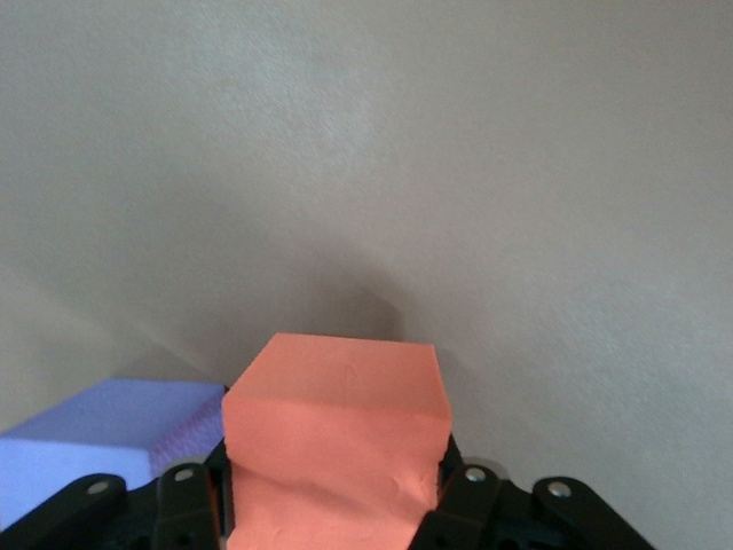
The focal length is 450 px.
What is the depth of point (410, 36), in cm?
17.6
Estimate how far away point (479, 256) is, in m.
0.188
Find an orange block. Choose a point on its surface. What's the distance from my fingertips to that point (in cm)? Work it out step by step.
Where the fingertips would meet: pixel (342, 447), depth ≈ 16.4 cm
Orange block: pixel (337, 423), depth ≈ 11.6 cm
Forward = object depth - fingertip depth = 11.6 - 16.4 = -4.8 cm
Right of the fingertips ≈ 0.2 cm
Down from the fingertips ≈ -2.5 cm
Straight-line distance = sqrt(forward^2 + right^2 + down^2) = sqrt((-4.8)^2 + 0.2^2 + (-2.5)^2) = 5.4 cm
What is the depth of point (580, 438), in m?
0.196
